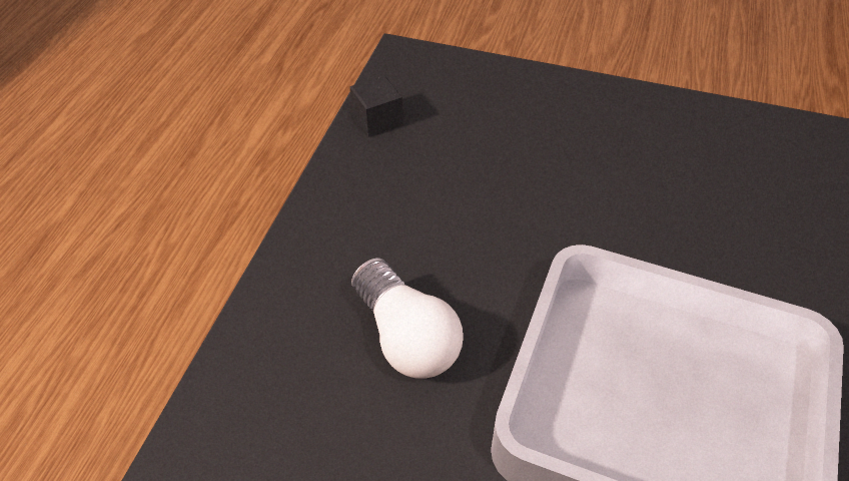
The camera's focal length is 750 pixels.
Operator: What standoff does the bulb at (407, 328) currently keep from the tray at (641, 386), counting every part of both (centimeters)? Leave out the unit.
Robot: 3
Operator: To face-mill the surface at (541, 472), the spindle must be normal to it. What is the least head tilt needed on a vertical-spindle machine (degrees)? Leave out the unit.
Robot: 89
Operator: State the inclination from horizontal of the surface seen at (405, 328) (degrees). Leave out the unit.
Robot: 29
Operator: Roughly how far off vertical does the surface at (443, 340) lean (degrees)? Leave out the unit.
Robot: 42
